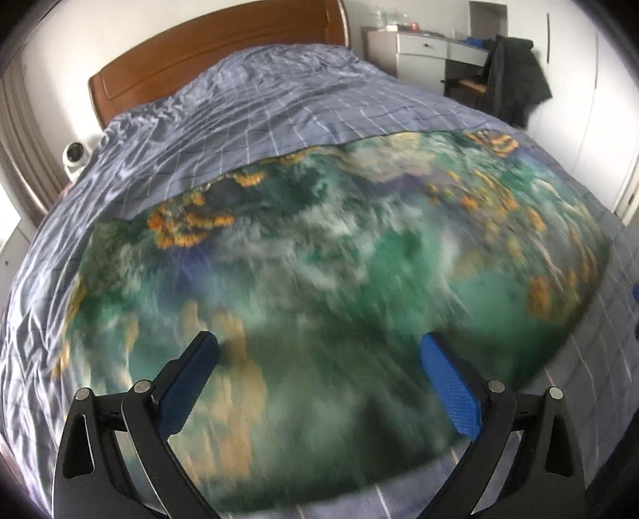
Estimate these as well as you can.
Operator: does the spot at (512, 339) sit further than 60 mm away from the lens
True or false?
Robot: True.
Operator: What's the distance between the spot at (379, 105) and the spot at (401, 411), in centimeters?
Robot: I get 59.5 cm.
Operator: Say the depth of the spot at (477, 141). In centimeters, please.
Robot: Estimated at 23.8 cm.
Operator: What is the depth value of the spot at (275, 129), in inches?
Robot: Looks like 17.3 in.
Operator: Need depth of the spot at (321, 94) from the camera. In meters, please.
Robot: About 0.601 m from the camera.
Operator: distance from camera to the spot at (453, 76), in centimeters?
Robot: Approximately 130.8 cm.
